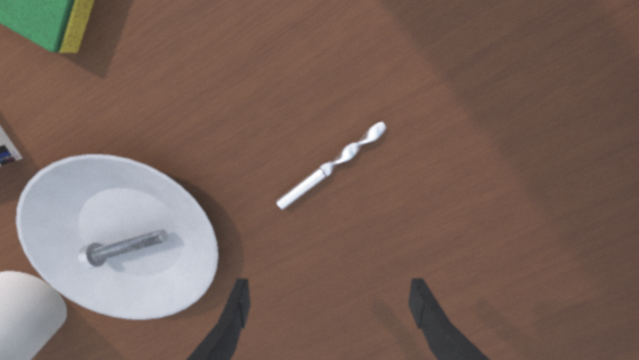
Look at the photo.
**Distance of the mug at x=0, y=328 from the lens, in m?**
0.249 m

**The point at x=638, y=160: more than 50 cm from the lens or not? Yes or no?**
no

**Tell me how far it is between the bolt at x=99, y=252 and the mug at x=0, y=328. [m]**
0.100 m

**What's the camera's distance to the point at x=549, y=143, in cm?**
27.0 cm

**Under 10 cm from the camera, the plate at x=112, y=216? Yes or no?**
no

